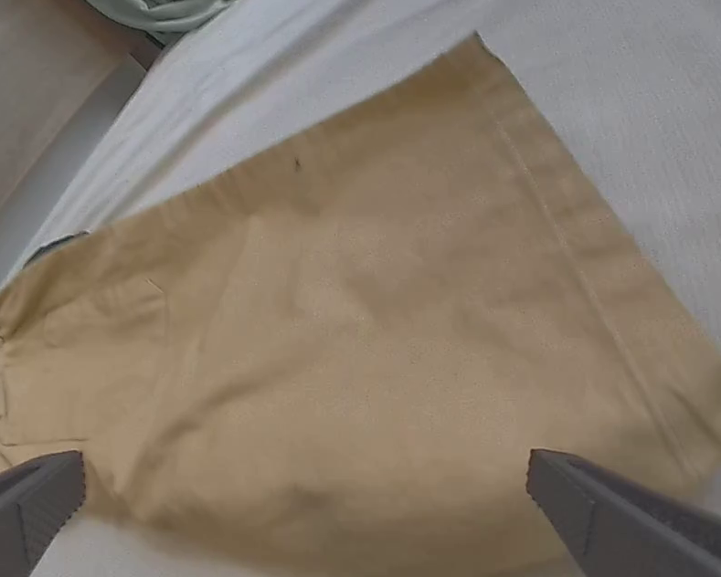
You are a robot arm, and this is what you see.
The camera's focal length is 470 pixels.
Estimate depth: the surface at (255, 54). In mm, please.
603 millimetres
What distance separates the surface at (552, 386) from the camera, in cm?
14.5 centimetres
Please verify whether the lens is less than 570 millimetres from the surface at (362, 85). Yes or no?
yes
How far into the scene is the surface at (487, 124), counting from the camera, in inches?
9.1 inches
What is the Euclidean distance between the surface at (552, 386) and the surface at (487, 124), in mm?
142 millimetres
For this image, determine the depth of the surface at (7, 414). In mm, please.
304 millimetres
